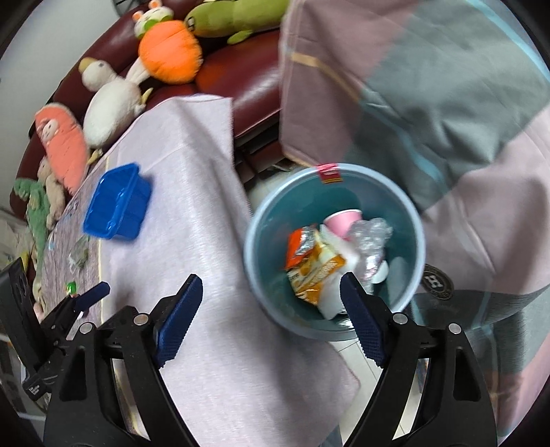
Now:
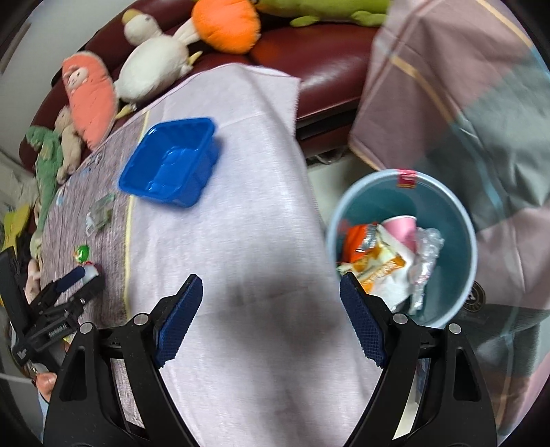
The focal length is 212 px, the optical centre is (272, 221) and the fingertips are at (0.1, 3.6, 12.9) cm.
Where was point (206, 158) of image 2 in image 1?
[136, 197]
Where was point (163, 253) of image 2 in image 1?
[121, 280]
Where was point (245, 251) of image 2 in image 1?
[168, 270]
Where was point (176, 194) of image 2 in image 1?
[113, 231]
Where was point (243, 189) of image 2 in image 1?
[165, 218]
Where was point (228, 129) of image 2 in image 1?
[157, 167]
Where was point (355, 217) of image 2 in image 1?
[293, 221]
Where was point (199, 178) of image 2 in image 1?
[135, 214]
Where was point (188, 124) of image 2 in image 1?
[123, 170]
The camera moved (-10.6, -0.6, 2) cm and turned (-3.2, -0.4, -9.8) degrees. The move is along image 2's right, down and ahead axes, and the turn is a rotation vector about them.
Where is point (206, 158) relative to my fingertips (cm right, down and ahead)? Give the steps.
In image 1: (136, 197)
Lens distortion: too large to triangulate
Estimated depth ≈ 24.1 cm
Right of the camera ≈ -8.0 cm
Down from the camera ≈ -7.6 cm
Offset = (right, down, depth) - fingertips = (-8.0, -7.6, 24.1) - (0.1, 3.6, 12.9) = (-8.1, -11.2, 11.2) cm
Would the fingertips close on that exact spot? no
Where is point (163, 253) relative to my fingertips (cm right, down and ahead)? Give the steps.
In image 1: (121, 280)
Lens distortion: too large to triangulate
Estimated depth ≈ 24.6 cm
Right of the camera ≈ -14.0 cm
Down from the camera ≈ 4.1 cm
Offset = (right, down, depth) - fingertips = (-14.0, 4.1, 24.6) - (0.1, 3.6, 12.9) = (-14.1, 0.5, 11.7) cm
Would the fingertips close on that exact spot? no
